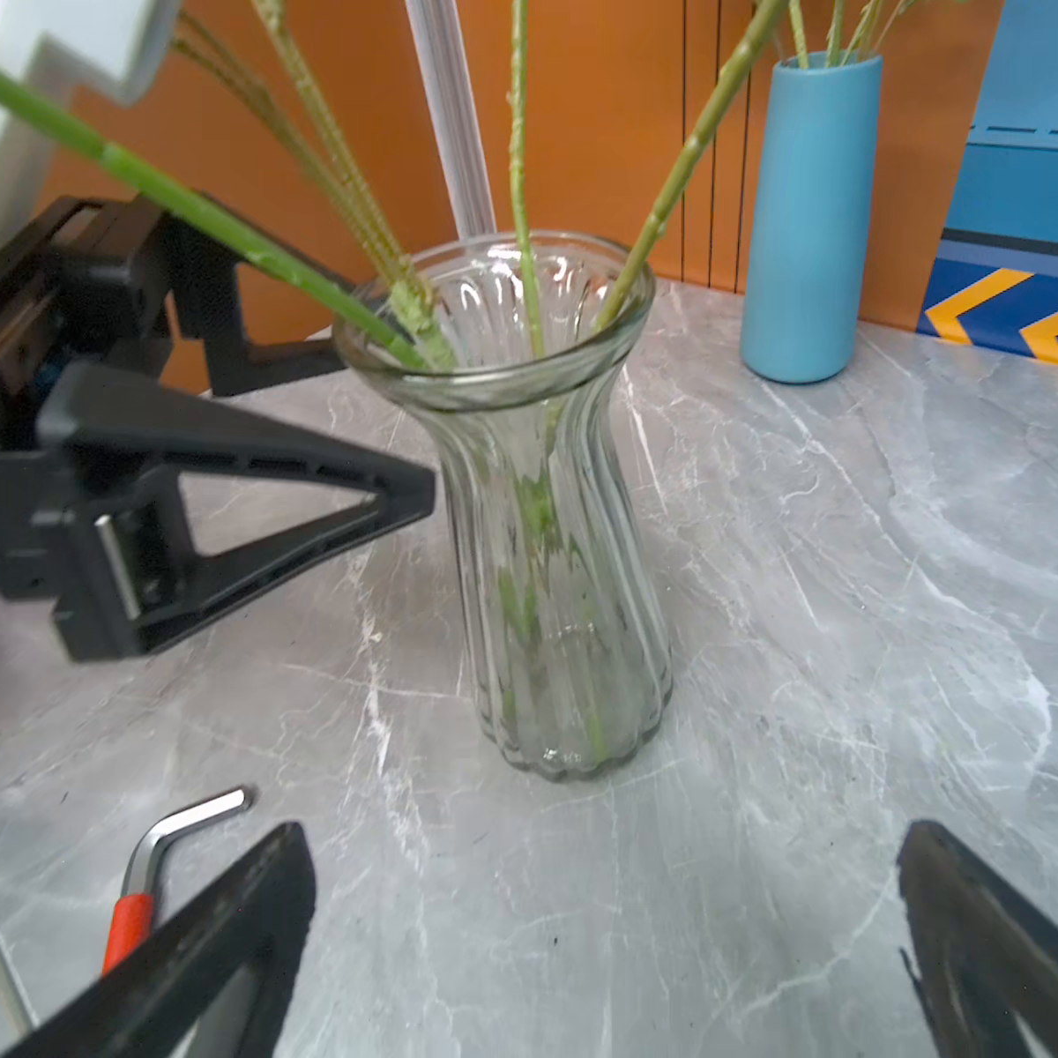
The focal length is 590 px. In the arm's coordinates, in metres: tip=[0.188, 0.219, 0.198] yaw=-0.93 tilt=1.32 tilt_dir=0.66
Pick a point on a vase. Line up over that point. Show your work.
Vase: at (558, 569)
Going straight down, the gripper lands: below the picture
Error right in the picture ~ -0.020 m
Error up in the picture ~ 0.114 m
Picture right, in the arm's axes = (cos(yaw), sin(yaw)) = (cos(-0.93), sin(-0.93)) = (0.598, -0.802)
Picture up, in the arm's axes = (-sin(yaw), cos(yaw)) = (0.802, 0.598)
Move = error right * picture right + error up * picture up = -0.020 * (0.598, -0.802) + 0.114 * (0.802, 0.598) = (0.079, 0.084) m
New position = tip + move = (0.188, 0.219) + (0.079, 0.084) = (0.267, 0.303) m
Distance to move = sqrt(0.079**2 + 0.084**2) = 0.115 m
Lined up already (within 0.02 m)? 0.115 >= 0.02, so no
